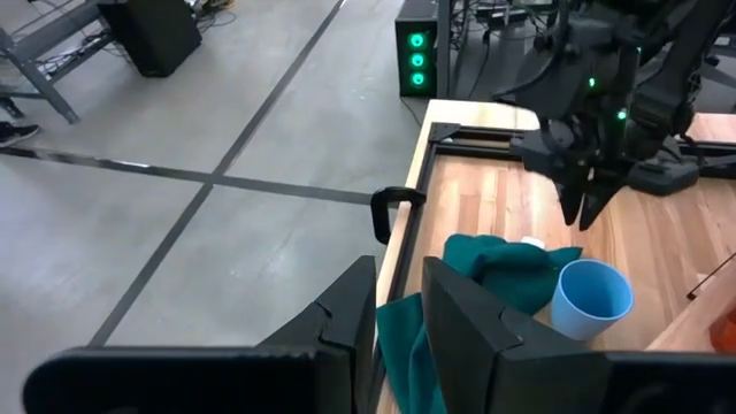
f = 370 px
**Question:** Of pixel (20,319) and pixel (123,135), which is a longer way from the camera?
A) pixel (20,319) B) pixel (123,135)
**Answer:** B

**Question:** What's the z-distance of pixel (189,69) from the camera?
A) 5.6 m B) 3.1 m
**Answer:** B

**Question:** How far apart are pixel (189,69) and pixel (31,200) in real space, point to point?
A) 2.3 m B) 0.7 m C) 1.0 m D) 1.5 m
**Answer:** D

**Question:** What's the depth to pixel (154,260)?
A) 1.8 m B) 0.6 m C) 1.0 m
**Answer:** A

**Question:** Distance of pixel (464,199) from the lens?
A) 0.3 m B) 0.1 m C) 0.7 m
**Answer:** C

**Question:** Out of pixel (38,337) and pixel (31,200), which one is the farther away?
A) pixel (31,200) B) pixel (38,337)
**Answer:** A

